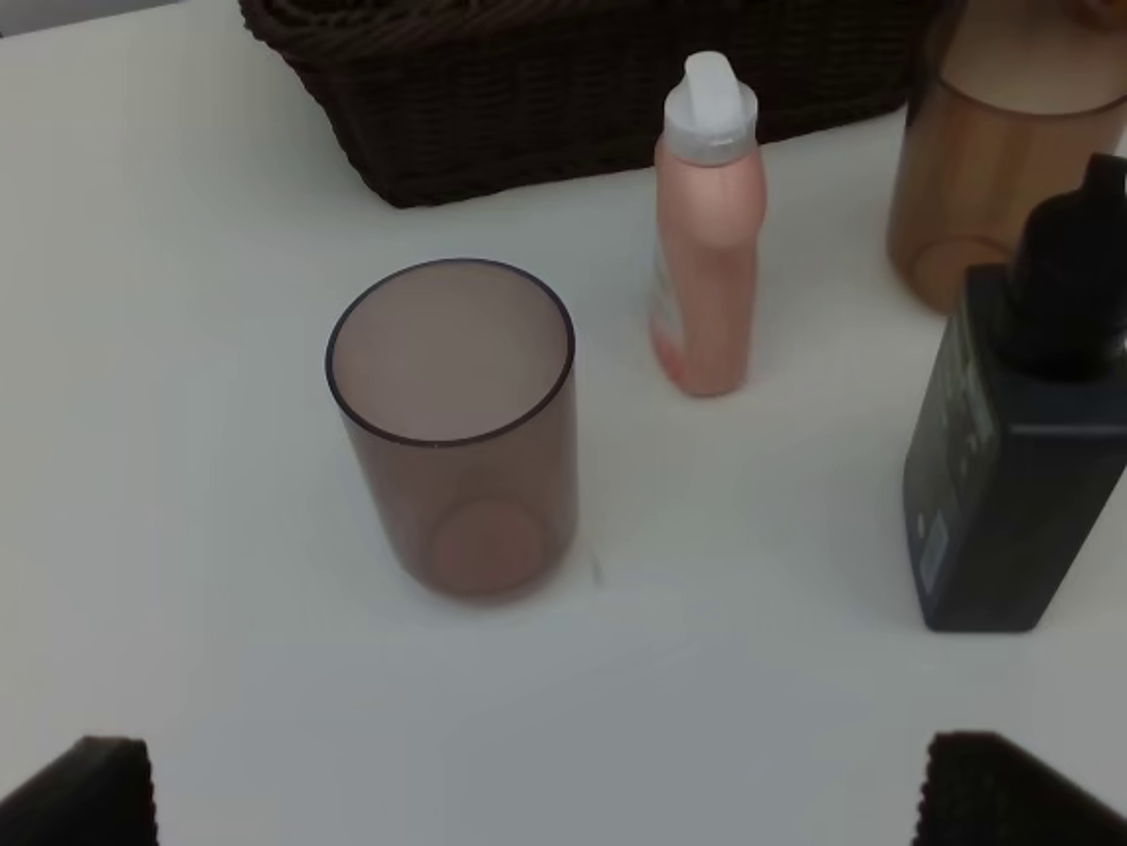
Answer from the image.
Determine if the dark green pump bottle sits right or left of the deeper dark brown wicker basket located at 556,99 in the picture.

right

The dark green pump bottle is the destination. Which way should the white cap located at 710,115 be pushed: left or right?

right

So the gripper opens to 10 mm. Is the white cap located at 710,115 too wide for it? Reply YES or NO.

YES

